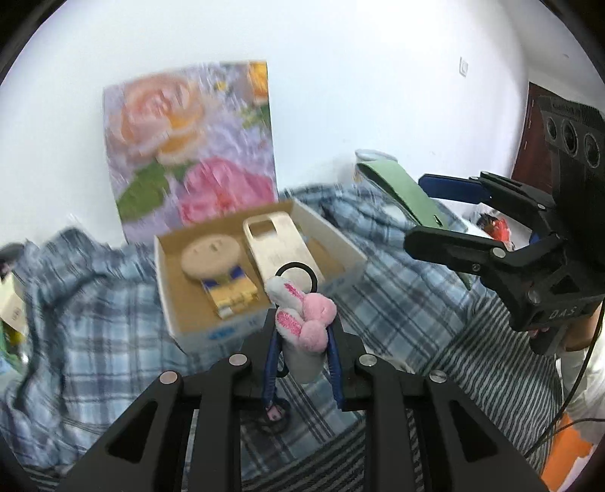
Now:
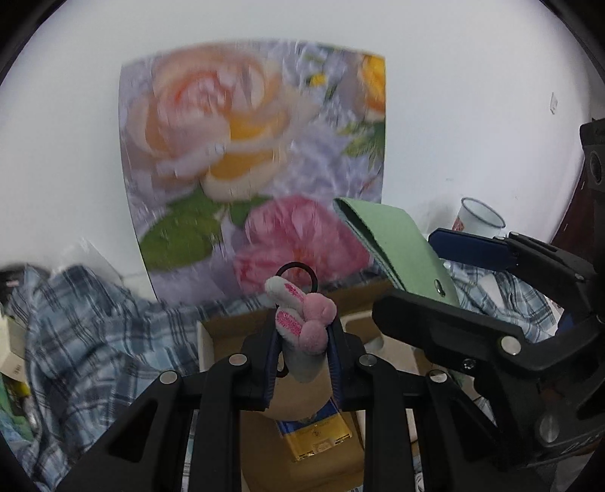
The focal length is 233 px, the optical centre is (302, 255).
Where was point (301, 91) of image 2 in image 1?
[211, 94]
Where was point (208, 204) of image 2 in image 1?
[160, 170]
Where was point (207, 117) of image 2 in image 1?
[157, 117]
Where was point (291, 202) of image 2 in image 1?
[211, 162]
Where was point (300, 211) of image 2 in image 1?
[217, 168]
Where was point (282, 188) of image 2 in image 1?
[204, 154]
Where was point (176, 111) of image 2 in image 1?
[139, 116]
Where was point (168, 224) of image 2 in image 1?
[135, 186]
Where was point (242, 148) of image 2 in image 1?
[179, 133]
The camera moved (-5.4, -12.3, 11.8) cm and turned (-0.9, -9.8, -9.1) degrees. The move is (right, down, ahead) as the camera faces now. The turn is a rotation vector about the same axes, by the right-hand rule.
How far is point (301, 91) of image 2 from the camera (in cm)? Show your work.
Same point in image 1: (211, 94)
Lens distortion: too large to triangulate
Estimated depth: about 19.4 cm
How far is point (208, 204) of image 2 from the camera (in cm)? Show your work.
Same point in image 1: (160, 170)
Lens distortion: too large to triangulate
Estimated depth: about 22.1 cm
